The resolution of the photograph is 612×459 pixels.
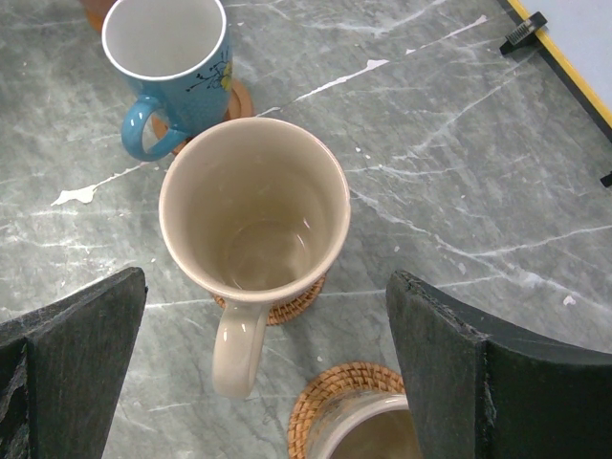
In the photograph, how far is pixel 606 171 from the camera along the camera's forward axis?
0.375 metres

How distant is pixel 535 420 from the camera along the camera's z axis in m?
0.064

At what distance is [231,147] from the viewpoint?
22.0 cm

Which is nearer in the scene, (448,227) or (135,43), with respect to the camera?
(135,43)

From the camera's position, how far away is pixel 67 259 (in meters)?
0.329

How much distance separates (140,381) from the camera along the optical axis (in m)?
0.307

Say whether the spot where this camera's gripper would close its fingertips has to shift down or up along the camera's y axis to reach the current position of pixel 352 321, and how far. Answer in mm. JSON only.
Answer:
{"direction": "down", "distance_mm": 54}

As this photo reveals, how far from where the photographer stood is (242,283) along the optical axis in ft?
1.056

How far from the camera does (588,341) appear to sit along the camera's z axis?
33.4 centimetres

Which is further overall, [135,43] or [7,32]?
[7,32]

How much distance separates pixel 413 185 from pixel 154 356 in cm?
25.3

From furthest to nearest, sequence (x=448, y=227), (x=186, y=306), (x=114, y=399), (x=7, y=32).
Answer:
(x=7, y=32)
(x=448, y=227)
(x=186, y=306)
(x=114, y=399)

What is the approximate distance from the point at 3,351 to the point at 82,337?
2.8 cm

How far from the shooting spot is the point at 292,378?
31.4cm

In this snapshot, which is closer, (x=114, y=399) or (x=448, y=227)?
(x=114, y=399)

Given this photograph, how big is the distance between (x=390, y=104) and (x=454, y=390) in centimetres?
33.0

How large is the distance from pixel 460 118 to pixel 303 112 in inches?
5.59

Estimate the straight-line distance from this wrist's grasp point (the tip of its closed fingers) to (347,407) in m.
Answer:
0.092

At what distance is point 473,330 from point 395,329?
0.175ft

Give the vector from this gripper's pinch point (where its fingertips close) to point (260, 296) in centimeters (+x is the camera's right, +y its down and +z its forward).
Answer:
(-0.5, 1.2, 3.4)

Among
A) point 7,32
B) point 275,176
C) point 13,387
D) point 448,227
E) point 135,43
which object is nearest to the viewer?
point 13,387

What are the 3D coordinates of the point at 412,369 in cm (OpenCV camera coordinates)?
(3.1, 4.1, 12.2)

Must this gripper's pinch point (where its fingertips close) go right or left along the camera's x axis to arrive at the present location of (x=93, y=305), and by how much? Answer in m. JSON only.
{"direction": "left", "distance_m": 0.042}

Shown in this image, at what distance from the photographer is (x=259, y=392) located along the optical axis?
1.015 feet

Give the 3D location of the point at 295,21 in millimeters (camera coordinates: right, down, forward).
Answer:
(-11, -204, 405)

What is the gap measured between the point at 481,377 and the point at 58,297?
33.4 centimetres

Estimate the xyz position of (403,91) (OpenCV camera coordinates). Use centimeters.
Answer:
(8.9, -12.8, 38.8)
